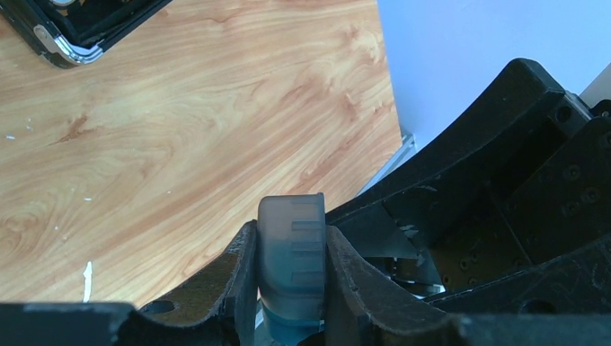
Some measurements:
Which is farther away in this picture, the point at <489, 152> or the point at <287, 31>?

The point at <287, 31>.

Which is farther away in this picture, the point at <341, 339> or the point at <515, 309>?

The point at <515, 309>.

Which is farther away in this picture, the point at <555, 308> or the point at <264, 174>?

The point at <264, 174>.

